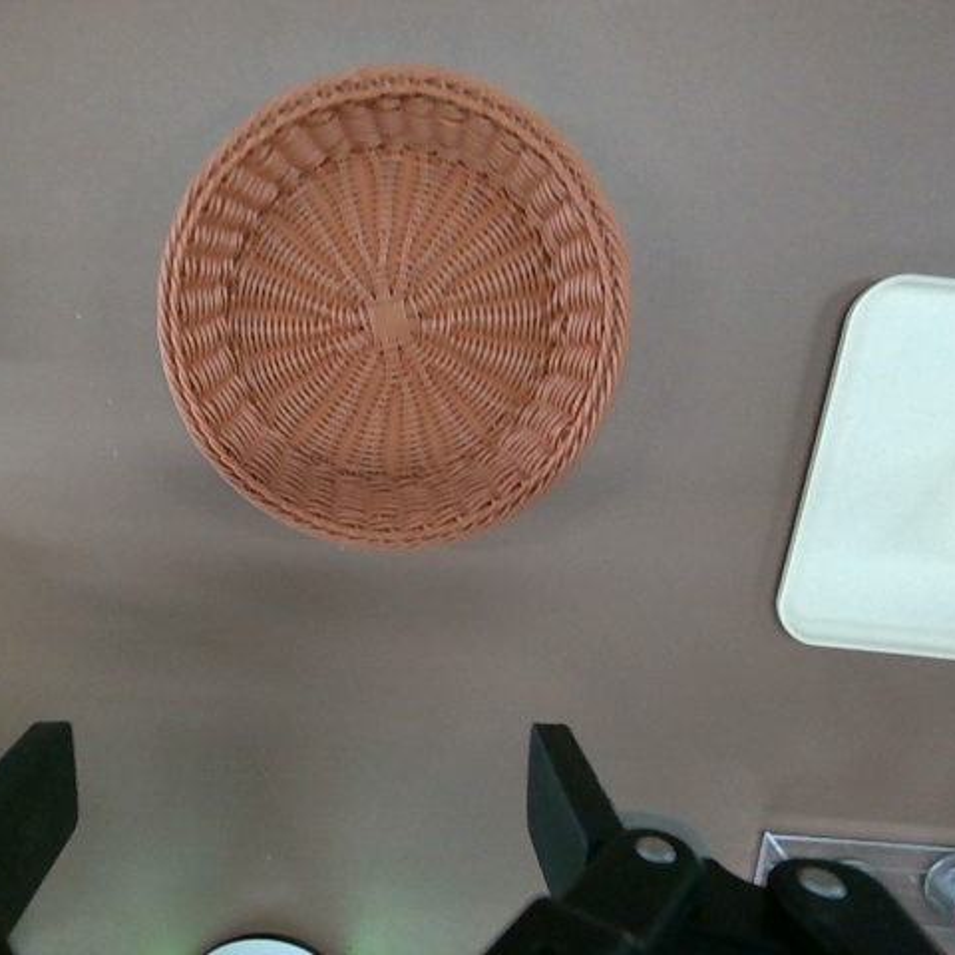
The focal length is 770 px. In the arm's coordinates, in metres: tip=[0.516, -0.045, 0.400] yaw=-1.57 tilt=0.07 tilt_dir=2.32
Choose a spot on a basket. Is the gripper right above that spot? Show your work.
Basket: at (392, 303)
Going straight down, the gripper lands at: (371, 446)
Offset right in the image ≈ 0.016 m
Offset up in the image ≈ 0.097 m
Image right, in the arm's axes = (cos(yaw), sin(yaw)) = (cos(-1.57), sin(-1.57)) = (0.001, -1.000)
Image up, in the arm's axes = (-sin(yaw), cos(yaw)) = (1.000, 0.001)
Move = offset right × image right + offset up × image up = 0.016 × (0.001, -1.000) + 0.097 × (1.000, 0.001) = (0.097, -0.016) m
New position = tip + move = (0.516, -0.045) + (0.097, -0.016) = (0.613, -0.061) m
Length of the move = √(0.097² + (-0.016)²) = 0.098 m
Lined up (within 0.02 m)? 0.098 ≥ 0.02, so no
